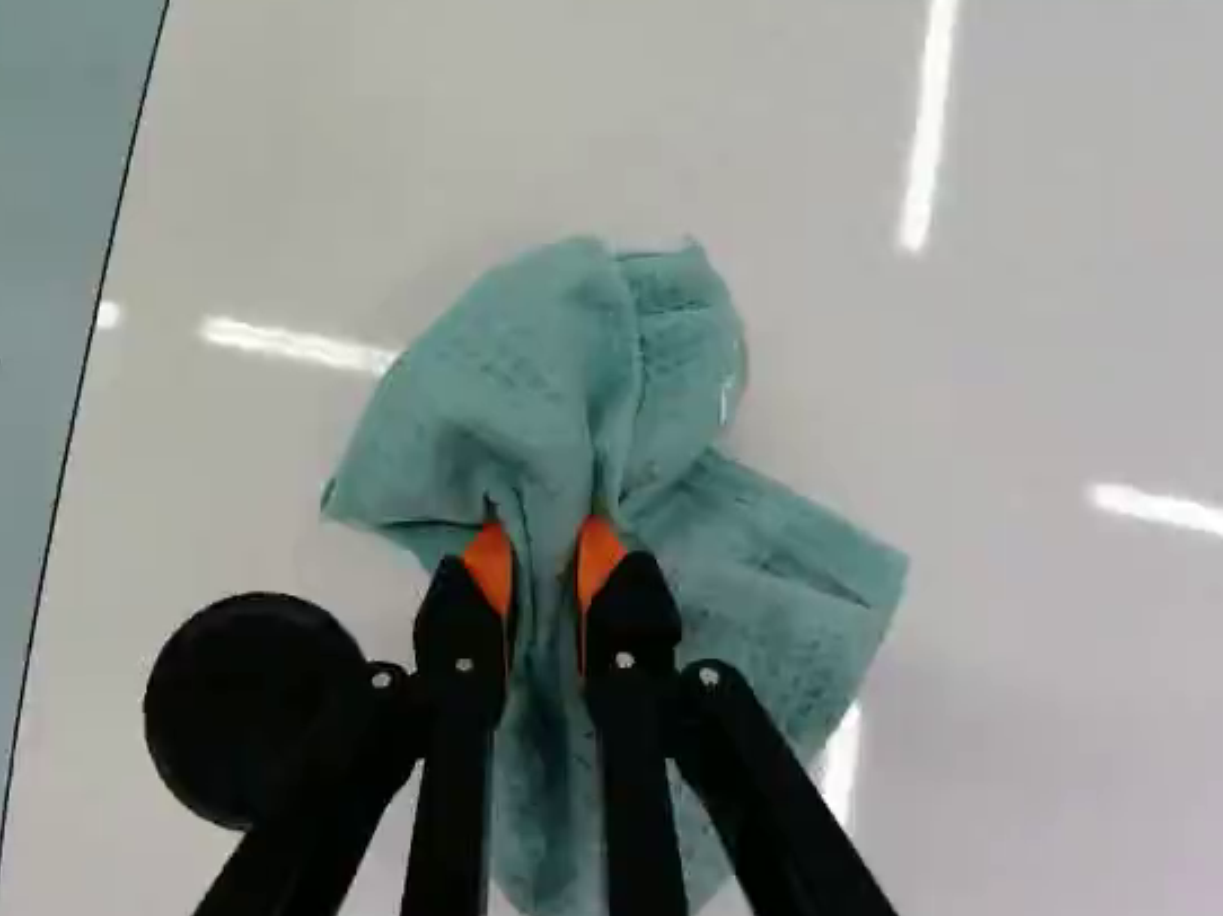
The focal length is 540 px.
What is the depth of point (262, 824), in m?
0.094
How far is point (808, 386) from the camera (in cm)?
21.5
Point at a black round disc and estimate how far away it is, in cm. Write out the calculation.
Pixel: (244, 677)
Opposite edges: (169, 786), (310, 604)
Size in pixels = √((310 - 169)² + (786 - 604)²) = 230 px
Real size ≈ 8.8 cm
Distance from the camera = focal length · real size / size in pixels = 540 · 8.8 / 230 = 20.7 cm
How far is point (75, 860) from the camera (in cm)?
20.6
